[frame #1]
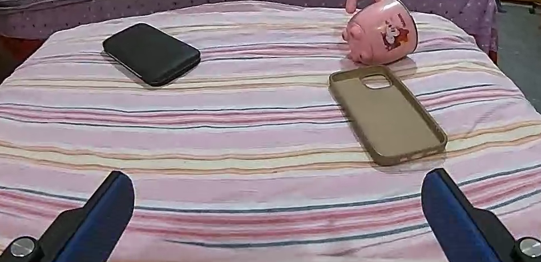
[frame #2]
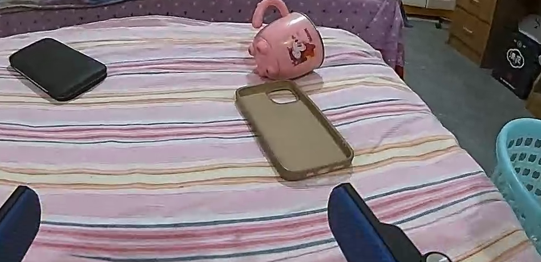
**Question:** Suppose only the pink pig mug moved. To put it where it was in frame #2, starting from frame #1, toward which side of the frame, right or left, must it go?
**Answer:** left

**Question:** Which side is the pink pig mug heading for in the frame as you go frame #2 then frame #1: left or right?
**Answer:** right

